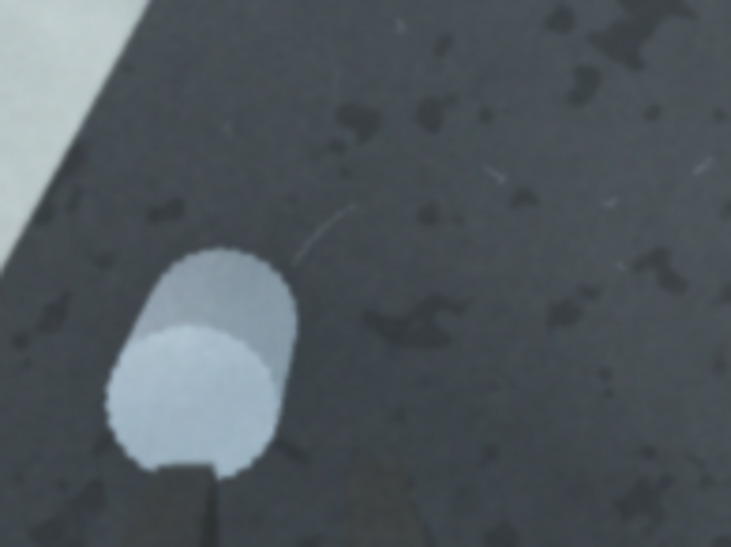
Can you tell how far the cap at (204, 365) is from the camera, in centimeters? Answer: About 18.2 cm.
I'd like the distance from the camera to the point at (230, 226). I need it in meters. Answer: About 0.207 m.
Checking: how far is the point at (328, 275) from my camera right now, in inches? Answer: About 8.2 in.
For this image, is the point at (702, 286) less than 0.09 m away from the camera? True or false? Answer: False.
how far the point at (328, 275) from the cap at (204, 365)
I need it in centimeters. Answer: About 3.3 cm.
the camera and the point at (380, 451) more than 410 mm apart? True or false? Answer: False.
